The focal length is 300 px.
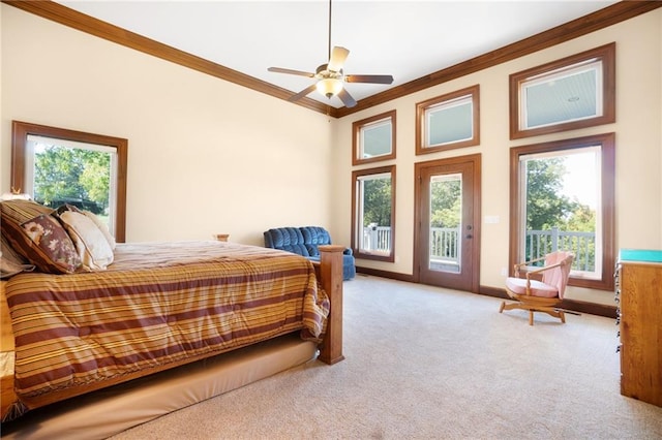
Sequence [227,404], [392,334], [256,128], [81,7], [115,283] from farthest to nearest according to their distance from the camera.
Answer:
[256,128] > [81,7] > [392,334] > [227,404] > [115,283]

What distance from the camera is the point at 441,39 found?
13.1ft

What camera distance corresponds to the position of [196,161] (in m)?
4.51

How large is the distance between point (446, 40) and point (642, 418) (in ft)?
13.9

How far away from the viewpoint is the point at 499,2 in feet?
10.8

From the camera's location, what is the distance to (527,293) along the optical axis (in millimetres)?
3262

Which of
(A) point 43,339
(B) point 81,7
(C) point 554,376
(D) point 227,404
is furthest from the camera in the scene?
(B) point 81,7

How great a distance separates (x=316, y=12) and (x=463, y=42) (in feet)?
6.74

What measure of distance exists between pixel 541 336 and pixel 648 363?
1082 millimetres

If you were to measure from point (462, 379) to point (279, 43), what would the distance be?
14.4ft

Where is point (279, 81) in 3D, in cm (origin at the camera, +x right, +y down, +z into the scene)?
(-88, -240, 518)

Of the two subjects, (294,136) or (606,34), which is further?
(294,136)

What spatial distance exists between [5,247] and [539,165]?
16.8 feet

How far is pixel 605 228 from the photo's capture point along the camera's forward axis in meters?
3.42

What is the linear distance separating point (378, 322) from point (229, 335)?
1.82 meters

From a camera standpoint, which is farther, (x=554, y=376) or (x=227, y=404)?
(x=554, y=376)

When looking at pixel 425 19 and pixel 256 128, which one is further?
pixel 256 128

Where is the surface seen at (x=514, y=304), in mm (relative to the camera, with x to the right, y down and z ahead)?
(2109, 968, 3449)

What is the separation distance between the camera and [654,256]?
206 cm

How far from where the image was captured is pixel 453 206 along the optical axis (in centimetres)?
492

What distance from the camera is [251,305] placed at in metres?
1.92

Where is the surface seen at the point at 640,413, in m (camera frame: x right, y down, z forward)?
(1.74, 1.09, 1.69)

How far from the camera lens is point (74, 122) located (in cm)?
352
